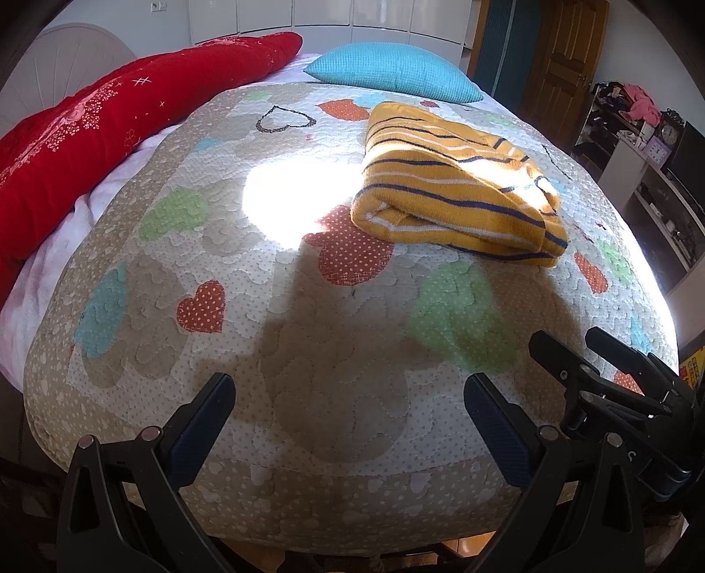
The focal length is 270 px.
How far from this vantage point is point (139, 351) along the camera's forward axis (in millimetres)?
144

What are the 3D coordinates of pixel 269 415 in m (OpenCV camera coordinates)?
(-0.045, 0.068, 0.138)

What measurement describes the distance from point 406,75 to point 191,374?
689mm

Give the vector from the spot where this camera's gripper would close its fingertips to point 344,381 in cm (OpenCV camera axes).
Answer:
(-0.3, 1.5, 2.3)

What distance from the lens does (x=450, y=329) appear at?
0.176 m

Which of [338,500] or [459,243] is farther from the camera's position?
[459,243]

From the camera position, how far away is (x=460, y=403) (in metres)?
0.148

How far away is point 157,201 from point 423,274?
0.301 m

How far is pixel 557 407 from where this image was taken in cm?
14.7

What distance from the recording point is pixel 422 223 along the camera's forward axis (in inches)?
7.79

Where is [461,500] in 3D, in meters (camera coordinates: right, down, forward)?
(0.067, 0.123, 0.118)

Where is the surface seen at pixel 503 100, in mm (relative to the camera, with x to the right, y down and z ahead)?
(1809, -2290, 2193)

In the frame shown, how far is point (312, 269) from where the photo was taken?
201mm

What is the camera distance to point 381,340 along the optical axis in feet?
0.554

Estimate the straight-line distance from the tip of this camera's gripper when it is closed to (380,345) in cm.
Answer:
4.2

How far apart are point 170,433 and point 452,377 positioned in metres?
0.153

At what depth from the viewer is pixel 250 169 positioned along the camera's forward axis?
0.284m

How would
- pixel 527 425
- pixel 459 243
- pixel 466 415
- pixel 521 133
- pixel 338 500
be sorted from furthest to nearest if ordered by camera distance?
1. pixel 521 133
2. pixel 459 243
3. pixel 466 415
4. pixel 338 500
5. pixel 527 425

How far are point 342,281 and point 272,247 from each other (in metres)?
0.067

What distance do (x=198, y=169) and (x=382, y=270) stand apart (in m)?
0.274

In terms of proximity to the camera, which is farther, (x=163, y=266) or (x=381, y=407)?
(x=163, y=266)

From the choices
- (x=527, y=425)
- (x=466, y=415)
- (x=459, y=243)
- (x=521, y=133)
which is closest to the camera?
(x=527, y=425)

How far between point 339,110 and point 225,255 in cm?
38.5

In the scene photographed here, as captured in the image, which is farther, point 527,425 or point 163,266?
point 163,266

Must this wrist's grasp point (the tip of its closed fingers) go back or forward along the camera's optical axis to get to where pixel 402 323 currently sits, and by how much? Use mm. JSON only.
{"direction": "forward", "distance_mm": 46}

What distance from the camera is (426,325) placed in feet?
0.580

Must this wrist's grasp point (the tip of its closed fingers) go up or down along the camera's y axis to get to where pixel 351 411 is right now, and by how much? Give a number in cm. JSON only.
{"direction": "down", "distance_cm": 3.1}
